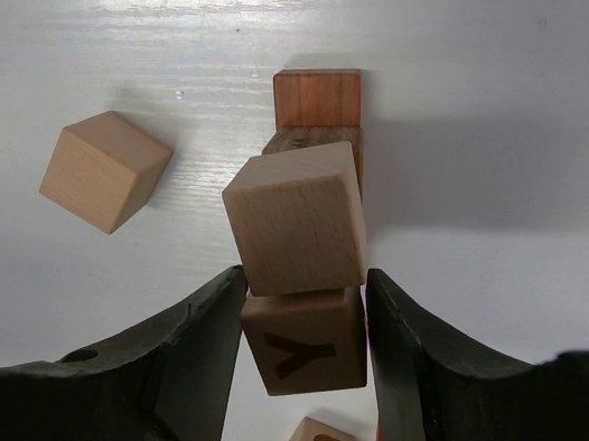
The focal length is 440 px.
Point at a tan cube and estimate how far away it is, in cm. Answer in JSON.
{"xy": [105, 167], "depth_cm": 15.3}
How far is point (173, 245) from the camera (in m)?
0.198
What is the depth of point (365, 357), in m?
0.124
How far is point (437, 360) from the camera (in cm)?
7.2
